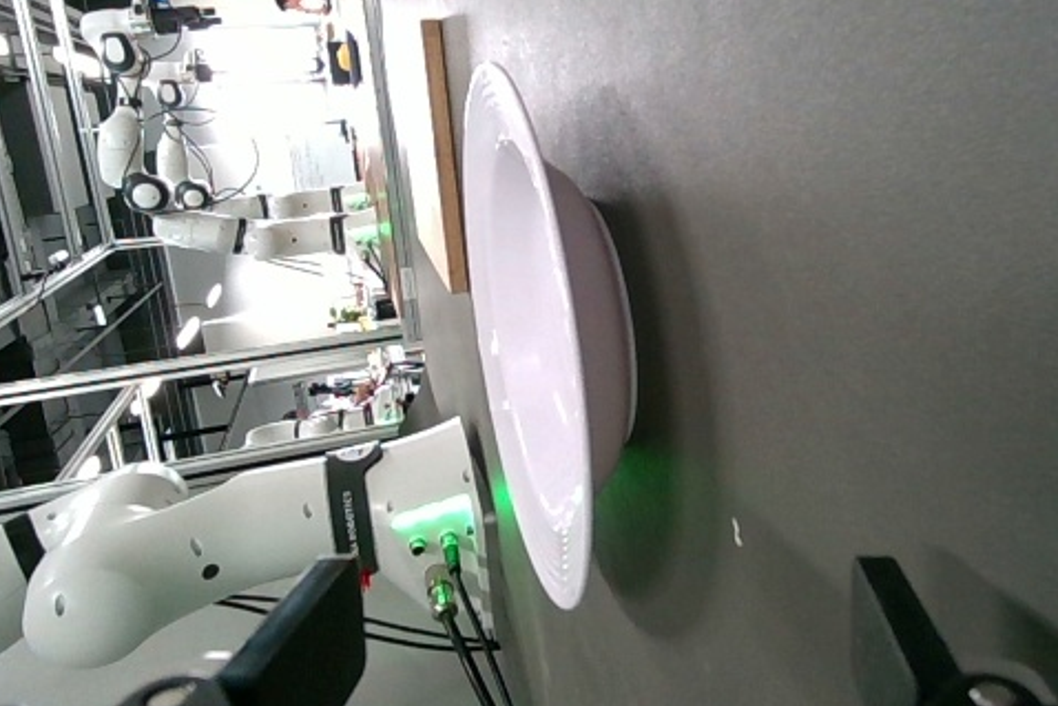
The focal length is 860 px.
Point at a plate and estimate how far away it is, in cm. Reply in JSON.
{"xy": [545, 381], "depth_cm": 39.6}
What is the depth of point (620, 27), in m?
0.283
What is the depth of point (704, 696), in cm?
29.2
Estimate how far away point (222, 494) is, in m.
0.801
